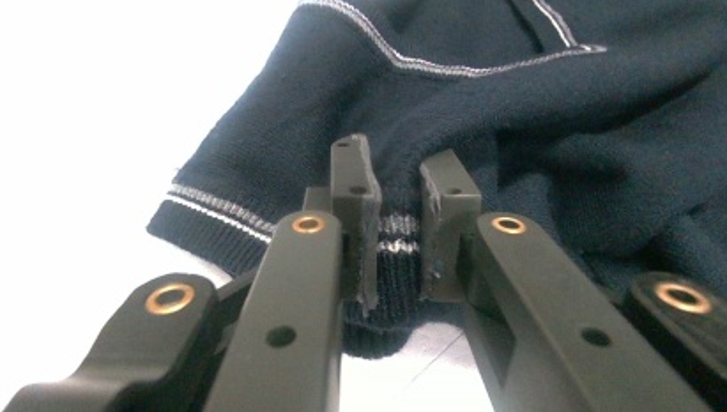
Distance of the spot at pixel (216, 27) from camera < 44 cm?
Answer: Yes
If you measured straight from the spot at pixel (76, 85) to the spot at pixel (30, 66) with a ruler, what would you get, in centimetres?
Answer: That's roughly 2.5 cm.
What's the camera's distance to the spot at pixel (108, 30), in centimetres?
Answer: It's 20.0 cm away.
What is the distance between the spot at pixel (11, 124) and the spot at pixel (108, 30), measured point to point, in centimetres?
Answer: Around 7.0 cm.
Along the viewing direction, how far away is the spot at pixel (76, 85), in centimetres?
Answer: Maybe 18.3 cm.
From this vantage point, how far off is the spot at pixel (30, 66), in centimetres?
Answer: Looks like 18.3 cm.
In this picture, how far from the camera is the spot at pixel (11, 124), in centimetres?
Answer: Estimated at 16.7 cm.
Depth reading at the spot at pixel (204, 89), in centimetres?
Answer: 19.2 cm or so.
